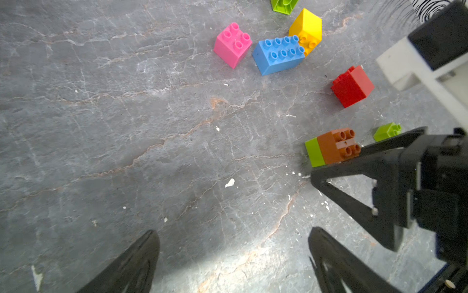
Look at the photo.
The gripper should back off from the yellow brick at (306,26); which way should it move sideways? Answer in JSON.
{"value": "left"}
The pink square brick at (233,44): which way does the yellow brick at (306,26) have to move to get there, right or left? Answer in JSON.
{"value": "left"}
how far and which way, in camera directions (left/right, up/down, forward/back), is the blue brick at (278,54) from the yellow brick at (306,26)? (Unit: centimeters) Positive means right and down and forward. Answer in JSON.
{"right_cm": -4.0, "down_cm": 4.1, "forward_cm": -1.3}
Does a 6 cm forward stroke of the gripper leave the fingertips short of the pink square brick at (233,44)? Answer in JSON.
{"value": true}
